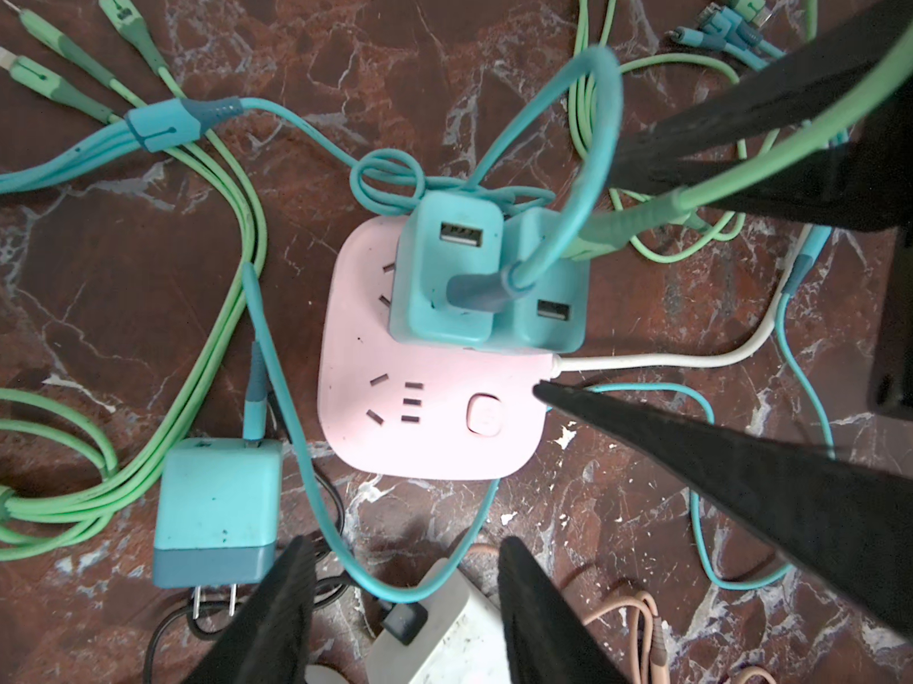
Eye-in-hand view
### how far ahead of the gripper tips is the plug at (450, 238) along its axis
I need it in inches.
I'd say 1.9 inches.

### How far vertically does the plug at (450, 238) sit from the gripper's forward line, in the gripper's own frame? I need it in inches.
Around 2.5 inches up, I think.

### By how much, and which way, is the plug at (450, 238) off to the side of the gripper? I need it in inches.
Something like 0.5 inches right.

